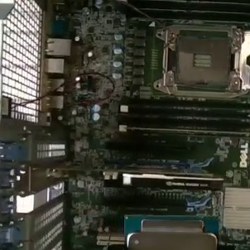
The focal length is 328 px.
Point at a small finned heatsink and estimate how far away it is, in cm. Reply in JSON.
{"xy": [244, 207], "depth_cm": 35.7}
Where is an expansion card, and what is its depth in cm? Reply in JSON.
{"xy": [162, 179], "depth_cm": 29.0}
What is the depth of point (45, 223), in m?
0.30
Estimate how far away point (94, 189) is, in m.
0.36
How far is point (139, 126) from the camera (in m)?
0.35
